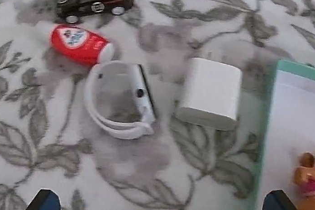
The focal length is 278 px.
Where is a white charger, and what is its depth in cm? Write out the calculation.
Position in the image: (210, 94)
Opposite edges: (203, 126), (219, 62)
Size in the image = √((219 − 203)² + (126 − 62)²) = 66 px
Real size ≈ 4.8 cm
Distance = focal length × real size ÷ size in the image = 278 × 4.8 ÷ 66 = 20.2 cm
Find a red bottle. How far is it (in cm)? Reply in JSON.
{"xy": [80, 44], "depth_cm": 20.8}
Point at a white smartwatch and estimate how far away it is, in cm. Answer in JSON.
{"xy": [117, 101], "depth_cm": 21.2}
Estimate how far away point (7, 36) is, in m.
0.232
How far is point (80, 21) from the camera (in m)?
0.239
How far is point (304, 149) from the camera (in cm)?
20.1
